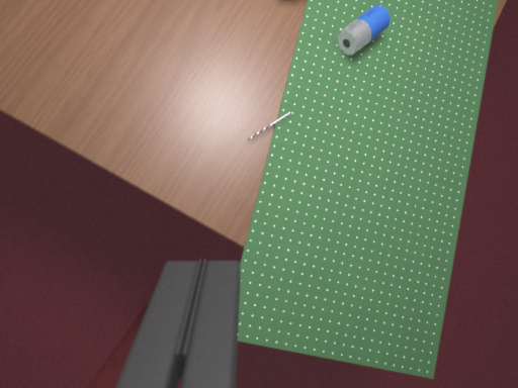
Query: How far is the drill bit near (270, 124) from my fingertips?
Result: Distance from the claw tips to the drill bit near (270, 124) is estimated at 279mm.
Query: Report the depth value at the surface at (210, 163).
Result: The picture puts the surface at (210, 163) at a depth of 355mm.
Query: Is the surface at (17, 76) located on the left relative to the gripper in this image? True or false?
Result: true
